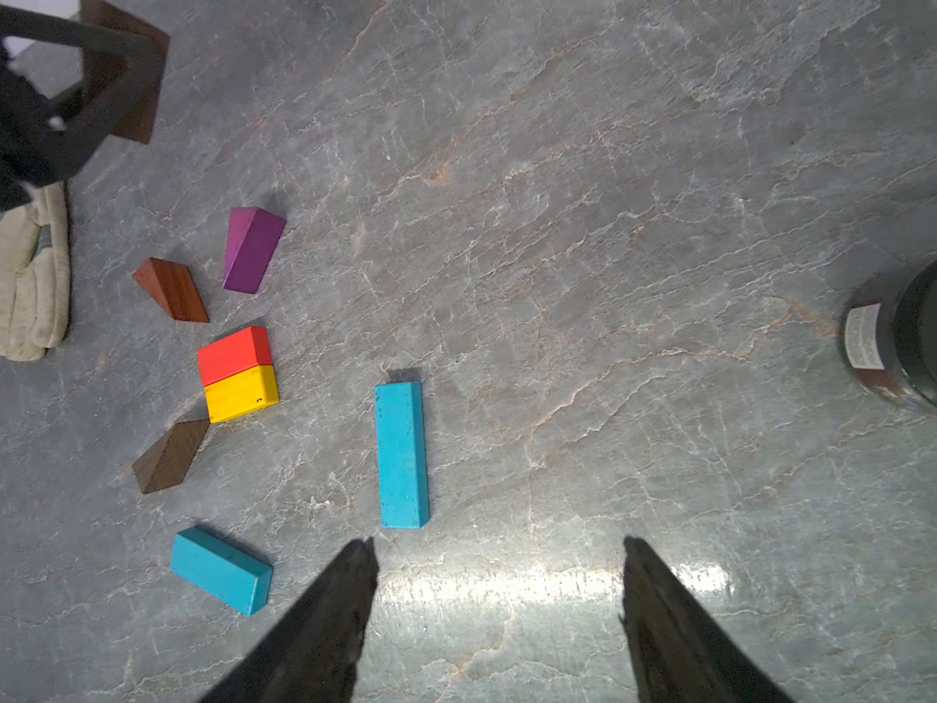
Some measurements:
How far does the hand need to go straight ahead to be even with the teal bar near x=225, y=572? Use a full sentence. To be level with the teal bar near x=225, y=572, the gripper must still advance 13.5 centimetres.
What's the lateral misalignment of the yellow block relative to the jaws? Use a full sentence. To be in line with the yellow block, the fingertips should slide 19.2 centimetres left.
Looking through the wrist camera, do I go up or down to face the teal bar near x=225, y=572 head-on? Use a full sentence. Going by the hand-eye camera, the hand must shift toward the teal bar near x=225, y=572 down.
